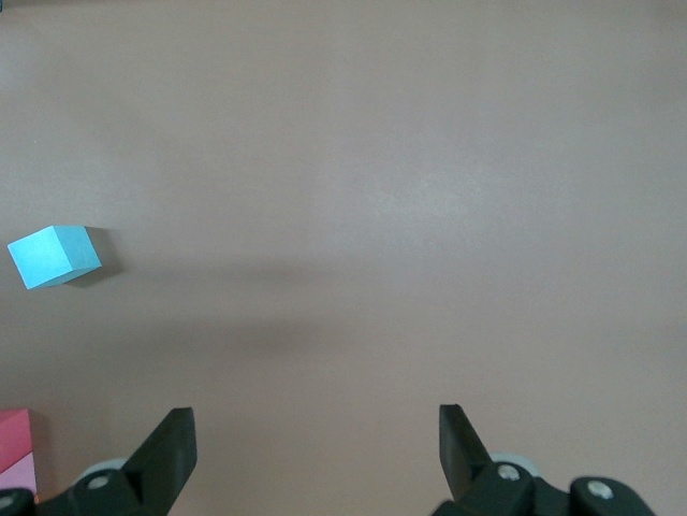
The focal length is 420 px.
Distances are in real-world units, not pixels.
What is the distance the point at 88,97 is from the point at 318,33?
1.027ft

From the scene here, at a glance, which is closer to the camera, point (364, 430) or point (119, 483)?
point (119, 483)

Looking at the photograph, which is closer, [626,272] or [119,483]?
[119,483]

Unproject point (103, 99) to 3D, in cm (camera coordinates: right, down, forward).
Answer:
(-31.9, -21.1, 54.1)

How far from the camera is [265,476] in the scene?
0.572m

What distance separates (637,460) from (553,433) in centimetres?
12.2

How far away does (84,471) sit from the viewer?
57.3 cm

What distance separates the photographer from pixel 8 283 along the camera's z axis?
556 mm

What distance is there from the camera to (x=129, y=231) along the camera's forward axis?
0.551 meters

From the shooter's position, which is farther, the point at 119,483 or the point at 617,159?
the point at 617,159

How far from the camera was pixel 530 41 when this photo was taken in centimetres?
53.2

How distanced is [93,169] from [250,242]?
0.754ft

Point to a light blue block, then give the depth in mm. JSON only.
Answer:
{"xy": [54, 255], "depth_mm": 492}

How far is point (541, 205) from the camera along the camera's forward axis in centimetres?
54.5

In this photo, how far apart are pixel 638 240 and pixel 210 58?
24.05 inches

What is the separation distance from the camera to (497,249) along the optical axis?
549 mm

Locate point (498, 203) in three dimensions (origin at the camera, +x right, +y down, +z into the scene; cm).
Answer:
(20.1, -7.4, 54.6)

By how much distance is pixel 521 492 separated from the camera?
0.097 metres
